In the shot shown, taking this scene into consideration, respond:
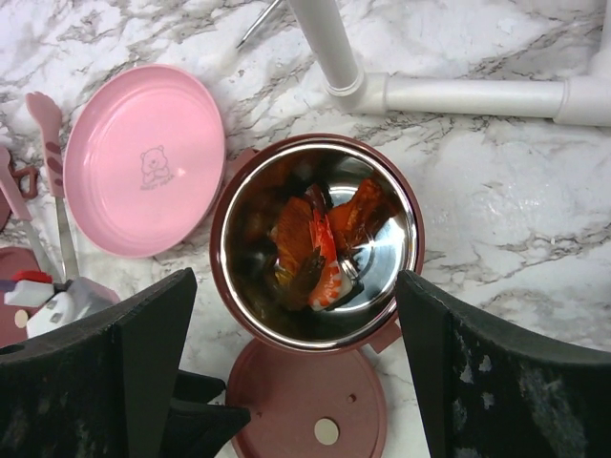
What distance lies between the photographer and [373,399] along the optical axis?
303 mm

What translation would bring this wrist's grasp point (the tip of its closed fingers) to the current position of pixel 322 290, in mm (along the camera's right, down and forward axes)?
(16, 26, 139)

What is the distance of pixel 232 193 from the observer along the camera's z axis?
0.868 feet

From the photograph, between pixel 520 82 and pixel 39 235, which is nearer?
pixel 520 82

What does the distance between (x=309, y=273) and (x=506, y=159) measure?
0.596 feet

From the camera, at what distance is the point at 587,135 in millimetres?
281

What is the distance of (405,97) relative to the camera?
11.82 inches

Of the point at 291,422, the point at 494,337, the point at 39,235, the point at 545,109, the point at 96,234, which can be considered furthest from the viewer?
the point at 39,235

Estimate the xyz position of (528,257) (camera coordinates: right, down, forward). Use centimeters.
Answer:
(17.0, 2.0, 28.6)

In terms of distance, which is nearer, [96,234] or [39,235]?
[96,234]

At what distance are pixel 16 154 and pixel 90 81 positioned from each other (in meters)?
0.139

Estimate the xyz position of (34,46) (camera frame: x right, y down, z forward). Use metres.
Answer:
(-0.353, -0.239, 0.477)

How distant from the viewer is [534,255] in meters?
0.285

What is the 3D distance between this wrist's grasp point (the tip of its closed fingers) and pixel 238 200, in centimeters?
13.5

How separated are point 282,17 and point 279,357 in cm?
32.8

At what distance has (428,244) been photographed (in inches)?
12.19

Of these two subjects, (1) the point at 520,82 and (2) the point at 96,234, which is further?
(2) the point at 96,234

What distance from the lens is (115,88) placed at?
0.401 m

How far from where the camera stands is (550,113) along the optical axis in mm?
272

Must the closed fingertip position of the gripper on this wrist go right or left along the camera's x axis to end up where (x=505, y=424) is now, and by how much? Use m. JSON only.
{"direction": "right", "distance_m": 0.042}

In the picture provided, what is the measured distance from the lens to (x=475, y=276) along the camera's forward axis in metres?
0.296

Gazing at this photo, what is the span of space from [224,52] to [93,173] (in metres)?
0.198

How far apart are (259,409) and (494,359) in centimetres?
30.6

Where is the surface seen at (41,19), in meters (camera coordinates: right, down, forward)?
(-0.345, -0.274, 0.478)

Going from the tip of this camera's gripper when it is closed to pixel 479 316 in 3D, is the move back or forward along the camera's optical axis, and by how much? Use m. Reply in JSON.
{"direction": "back", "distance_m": 0.054}

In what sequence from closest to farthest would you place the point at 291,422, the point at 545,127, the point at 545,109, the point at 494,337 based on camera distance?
the point at 494,337, the point at 545,109, the point at 545,127, the point at 291,422

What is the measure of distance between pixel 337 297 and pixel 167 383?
185 mm
